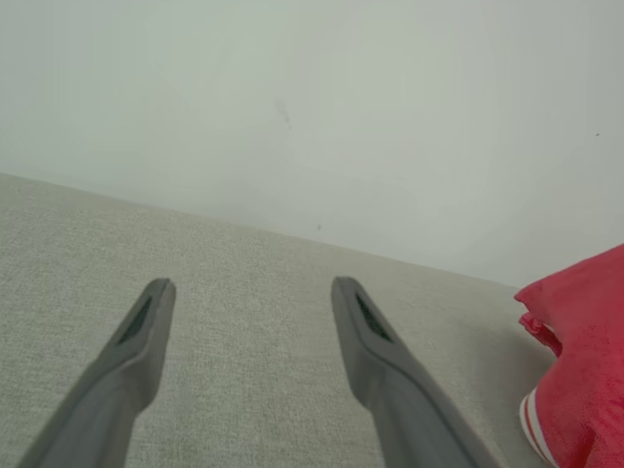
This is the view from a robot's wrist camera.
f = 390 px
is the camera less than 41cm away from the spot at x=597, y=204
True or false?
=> False
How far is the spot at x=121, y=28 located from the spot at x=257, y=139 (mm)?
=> 239mm
